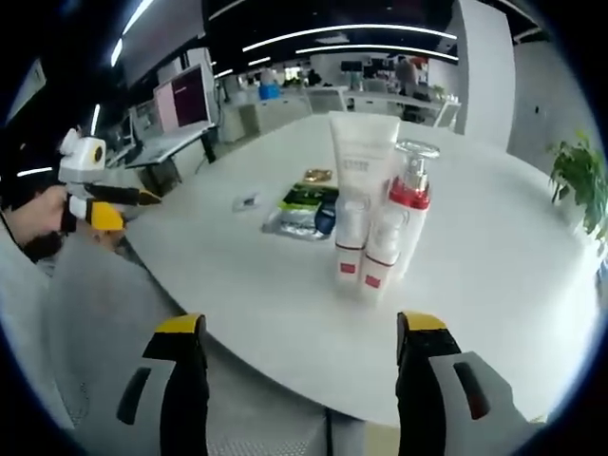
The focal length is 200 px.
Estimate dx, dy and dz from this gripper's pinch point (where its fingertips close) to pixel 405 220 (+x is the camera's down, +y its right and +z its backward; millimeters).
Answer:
(-61, 67, -11)

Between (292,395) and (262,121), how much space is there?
3254mm

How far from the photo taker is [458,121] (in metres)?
1.739

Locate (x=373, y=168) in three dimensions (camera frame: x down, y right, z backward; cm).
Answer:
(-5.3, 6.4, -16.3)

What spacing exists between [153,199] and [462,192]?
2.057 feet

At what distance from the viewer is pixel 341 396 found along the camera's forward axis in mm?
140

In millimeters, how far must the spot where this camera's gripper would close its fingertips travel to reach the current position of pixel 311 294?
111

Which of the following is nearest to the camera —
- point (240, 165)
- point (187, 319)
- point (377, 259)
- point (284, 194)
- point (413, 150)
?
point (187, 319)

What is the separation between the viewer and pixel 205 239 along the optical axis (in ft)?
1.112

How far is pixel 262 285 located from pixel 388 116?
0.779 ft

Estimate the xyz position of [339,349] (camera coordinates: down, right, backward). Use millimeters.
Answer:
(126, 40, -180)

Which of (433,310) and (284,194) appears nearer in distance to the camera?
(433,310)

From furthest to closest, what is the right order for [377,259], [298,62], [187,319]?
1. [298,62]
2. [377,259]
3. [187,319]

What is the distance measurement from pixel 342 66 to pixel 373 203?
5060mm

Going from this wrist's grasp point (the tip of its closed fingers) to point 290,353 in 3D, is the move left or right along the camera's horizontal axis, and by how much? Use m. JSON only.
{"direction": "left", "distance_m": 0.023}

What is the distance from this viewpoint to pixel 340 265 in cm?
19.8

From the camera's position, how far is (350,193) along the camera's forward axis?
187 millimetres

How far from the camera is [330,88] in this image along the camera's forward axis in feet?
5.202

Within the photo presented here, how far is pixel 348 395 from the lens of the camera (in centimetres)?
13.9

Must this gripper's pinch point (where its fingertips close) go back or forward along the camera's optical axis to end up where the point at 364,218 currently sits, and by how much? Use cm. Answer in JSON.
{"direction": "forward", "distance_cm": 3.3}

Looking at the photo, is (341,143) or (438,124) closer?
(341,143)

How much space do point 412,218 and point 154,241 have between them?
1.537 feet

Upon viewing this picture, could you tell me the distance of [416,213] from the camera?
0.151 m

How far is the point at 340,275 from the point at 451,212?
27.9 centimetres

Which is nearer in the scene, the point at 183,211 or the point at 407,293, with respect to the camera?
the point at 407,293

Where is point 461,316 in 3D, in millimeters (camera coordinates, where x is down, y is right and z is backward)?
(108, 196, -170)

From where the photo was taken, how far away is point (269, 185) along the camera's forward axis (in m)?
0.455
